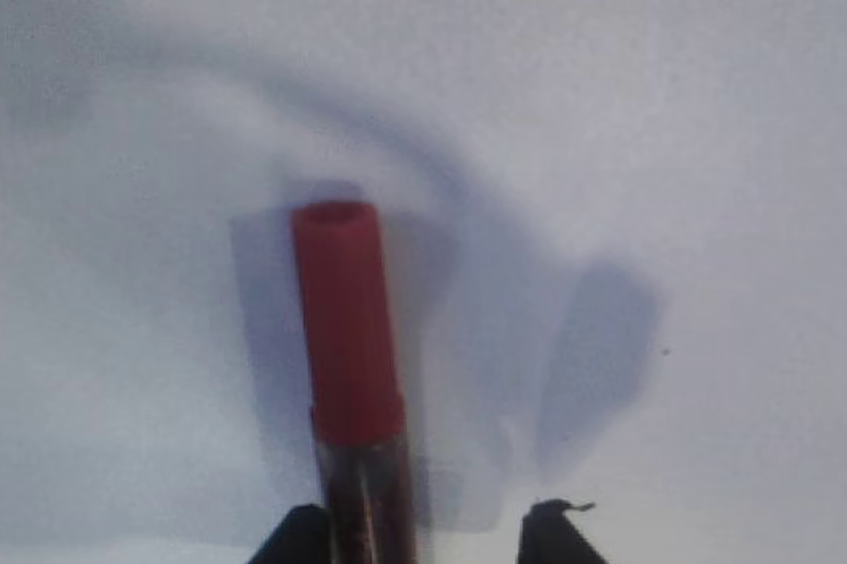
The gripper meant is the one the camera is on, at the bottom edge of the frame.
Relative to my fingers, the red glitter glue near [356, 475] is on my left.
